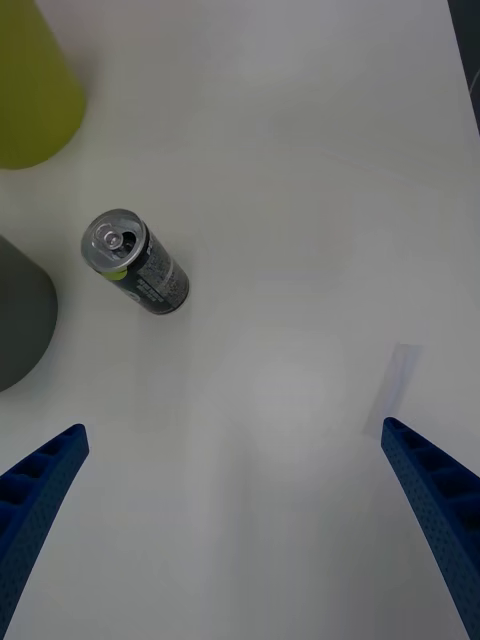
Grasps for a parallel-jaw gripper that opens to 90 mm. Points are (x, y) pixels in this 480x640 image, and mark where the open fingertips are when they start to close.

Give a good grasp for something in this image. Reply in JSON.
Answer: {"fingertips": [[99, 290], [162, 225]]}

